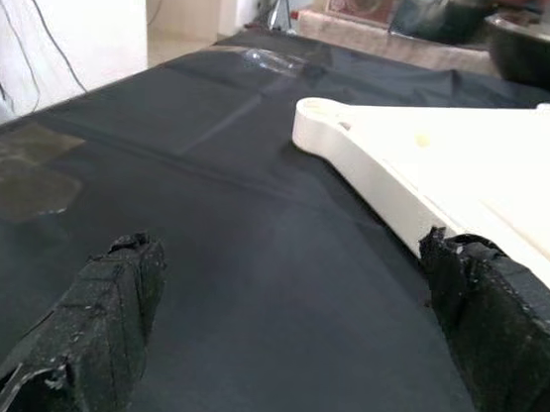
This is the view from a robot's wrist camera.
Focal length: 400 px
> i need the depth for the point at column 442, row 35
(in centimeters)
88.9 cm
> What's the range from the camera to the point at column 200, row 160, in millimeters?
287 mm
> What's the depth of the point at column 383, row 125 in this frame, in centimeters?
33.6 cm
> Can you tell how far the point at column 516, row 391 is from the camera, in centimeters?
6.9 cm
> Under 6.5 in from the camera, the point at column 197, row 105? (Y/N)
N
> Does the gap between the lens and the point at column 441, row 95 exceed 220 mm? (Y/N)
Y
